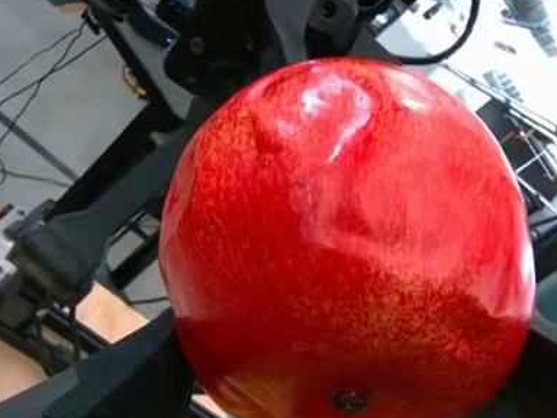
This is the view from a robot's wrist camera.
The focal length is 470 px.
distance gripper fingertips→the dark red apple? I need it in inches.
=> about 1.6 inches
